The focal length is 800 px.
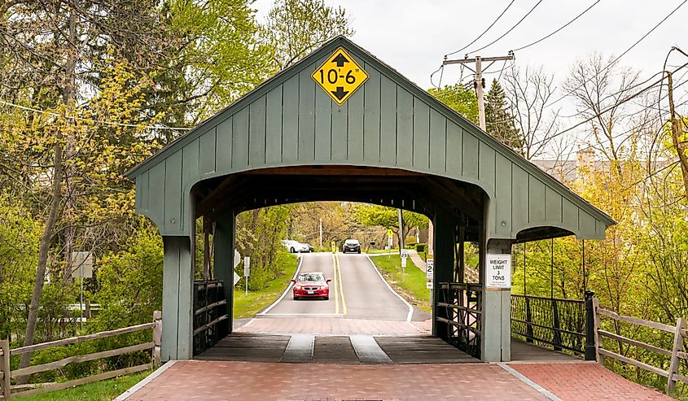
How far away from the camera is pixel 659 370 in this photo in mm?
10914

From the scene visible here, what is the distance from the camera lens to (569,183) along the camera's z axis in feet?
72.9

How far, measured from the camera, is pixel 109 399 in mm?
10086

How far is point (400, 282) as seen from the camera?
5156cm

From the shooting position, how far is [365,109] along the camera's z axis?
13.0 m

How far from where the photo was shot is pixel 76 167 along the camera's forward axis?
1738 cm

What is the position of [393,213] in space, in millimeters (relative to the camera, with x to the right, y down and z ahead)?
(4108, 1078, 66125)

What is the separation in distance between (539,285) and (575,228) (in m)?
6.61

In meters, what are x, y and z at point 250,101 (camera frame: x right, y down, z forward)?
(-1.52, -1.61, 12.98)

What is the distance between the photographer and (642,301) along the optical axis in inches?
591

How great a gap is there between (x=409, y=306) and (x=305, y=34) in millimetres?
13676

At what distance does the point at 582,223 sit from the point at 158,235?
31.0 ft

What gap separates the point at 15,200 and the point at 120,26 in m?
7.97

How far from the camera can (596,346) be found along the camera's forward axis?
13352mm

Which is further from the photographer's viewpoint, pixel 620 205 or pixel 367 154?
pixel 620 205

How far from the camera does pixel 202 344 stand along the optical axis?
14.7 m

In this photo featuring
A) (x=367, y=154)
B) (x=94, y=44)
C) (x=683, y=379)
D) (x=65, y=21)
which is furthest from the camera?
(x=94, y=44)

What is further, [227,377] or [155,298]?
[155,298]

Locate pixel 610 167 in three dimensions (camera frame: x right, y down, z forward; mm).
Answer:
(6031, -756, 18109)

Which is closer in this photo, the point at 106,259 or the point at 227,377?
the point at 227,377

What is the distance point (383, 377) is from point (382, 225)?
5628 cm

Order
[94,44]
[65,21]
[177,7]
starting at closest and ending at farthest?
1. [65,21]
2. [94,44]
3. [177,7]

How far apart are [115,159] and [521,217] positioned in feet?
29.5
